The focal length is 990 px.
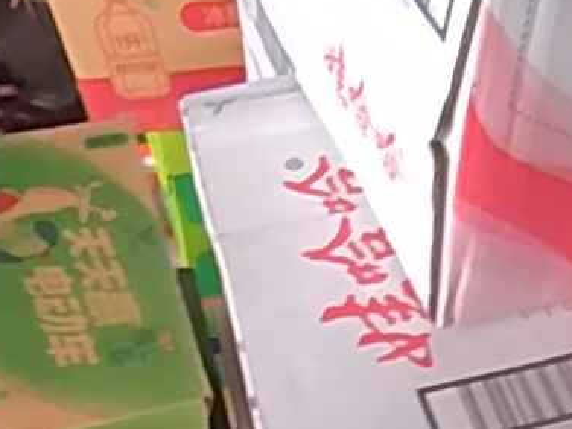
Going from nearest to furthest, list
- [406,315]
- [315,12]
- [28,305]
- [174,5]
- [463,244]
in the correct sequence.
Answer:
[463,244]
[406,315]
[315,12]
[28,305]
[174,5]

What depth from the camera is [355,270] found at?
1.897ft

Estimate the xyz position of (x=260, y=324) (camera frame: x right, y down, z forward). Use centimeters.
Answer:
(-1.4, 6.3, 55.4)

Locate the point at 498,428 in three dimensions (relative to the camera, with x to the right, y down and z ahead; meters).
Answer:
(0.107, 0.108, 0.486)

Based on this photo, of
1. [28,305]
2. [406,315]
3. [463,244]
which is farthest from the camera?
[28,305]

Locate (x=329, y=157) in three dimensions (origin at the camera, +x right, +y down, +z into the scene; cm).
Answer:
(2.9, -3.7, 65.3)

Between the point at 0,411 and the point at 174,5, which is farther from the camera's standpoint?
the point at 174,5

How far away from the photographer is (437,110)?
45.6cm

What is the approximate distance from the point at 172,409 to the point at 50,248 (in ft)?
0.561

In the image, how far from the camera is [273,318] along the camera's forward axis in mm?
555

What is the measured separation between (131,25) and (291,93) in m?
0.365

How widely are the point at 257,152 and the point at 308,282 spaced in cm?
12.4

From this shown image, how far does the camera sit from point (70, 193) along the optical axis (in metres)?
0.777

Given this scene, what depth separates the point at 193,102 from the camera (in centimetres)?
71.1

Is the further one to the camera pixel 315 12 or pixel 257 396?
pixel 315 12

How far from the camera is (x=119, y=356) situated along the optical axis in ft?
2.212

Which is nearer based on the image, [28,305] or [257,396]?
[257,396]

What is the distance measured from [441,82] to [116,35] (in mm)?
630

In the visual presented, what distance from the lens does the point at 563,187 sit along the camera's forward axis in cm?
47.7

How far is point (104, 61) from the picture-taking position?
104.3cm

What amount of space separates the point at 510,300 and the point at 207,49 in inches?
22.79

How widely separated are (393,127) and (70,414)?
0.945 feet

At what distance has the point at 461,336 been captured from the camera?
1.739 feet
